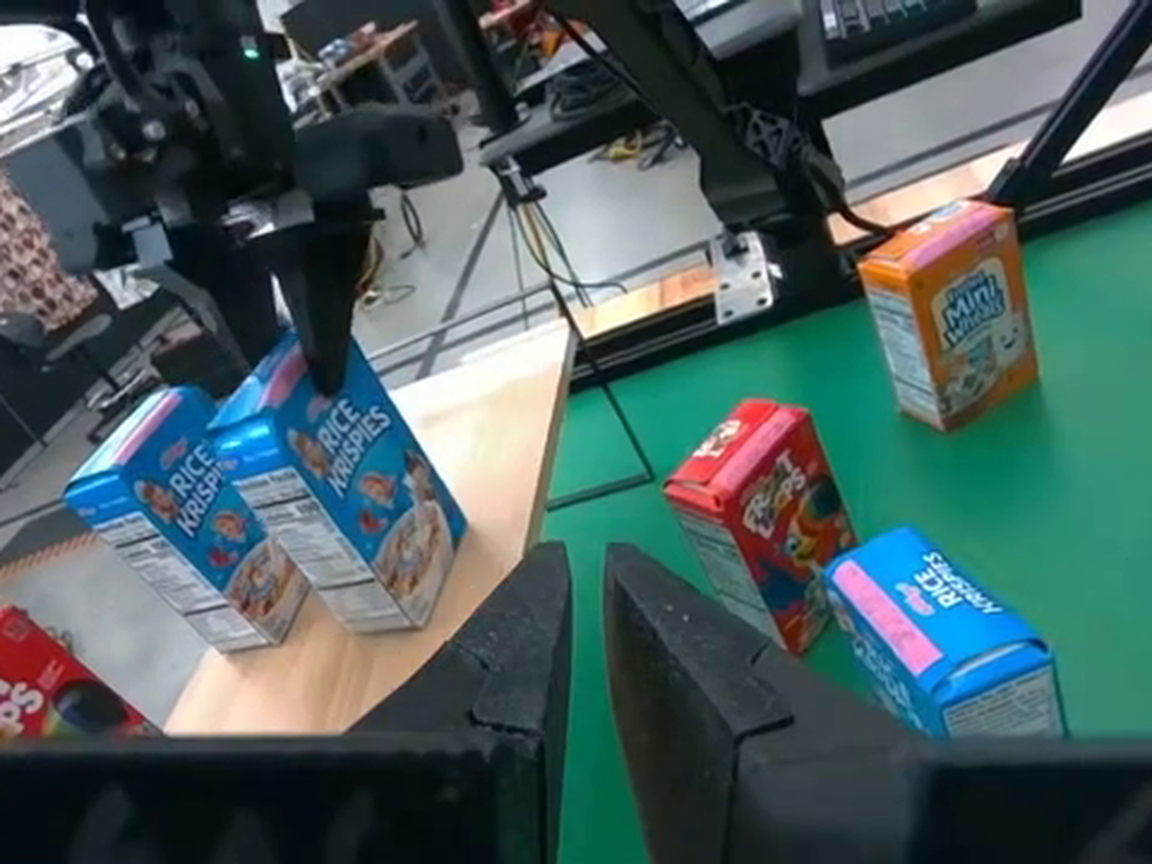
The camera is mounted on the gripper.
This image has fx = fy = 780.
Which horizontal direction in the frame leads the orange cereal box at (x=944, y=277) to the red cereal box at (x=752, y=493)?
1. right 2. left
2. left
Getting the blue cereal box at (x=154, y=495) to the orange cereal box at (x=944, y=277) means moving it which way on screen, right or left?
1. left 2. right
2. right
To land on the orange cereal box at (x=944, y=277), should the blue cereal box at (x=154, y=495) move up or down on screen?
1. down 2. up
2. up
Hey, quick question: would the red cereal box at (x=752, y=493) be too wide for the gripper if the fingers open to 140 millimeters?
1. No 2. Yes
1. No
